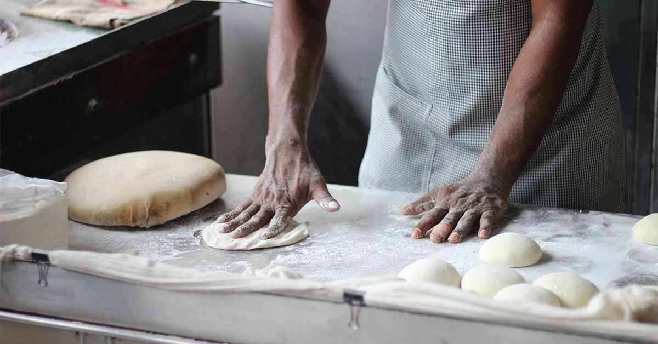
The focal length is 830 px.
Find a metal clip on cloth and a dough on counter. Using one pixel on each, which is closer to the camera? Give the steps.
Metal clip on cloth: at (354, 305), depth ≈ 112.5 cm
Dough on counter: at (142, 187), depth ≈ 167.3 cm
Depths: 112.5 < 167.3
Answer: metal clip on cloth
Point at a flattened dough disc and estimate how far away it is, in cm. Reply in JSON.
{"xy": [253, 238], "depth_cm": 156.5}
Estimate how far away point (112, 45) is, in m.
2.237
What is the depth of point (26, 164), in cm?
189.1
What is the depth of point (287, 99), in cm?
183.4
